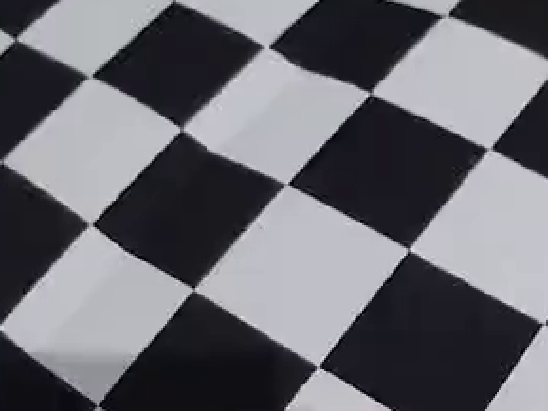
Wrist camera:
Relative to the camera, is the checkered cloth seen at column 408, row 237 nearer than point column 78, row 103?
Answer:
yes
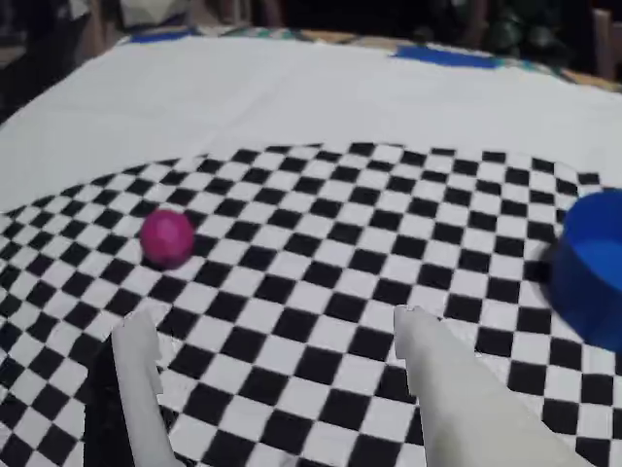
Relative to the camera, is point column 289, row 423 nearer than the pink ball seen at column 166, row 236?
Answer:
yes
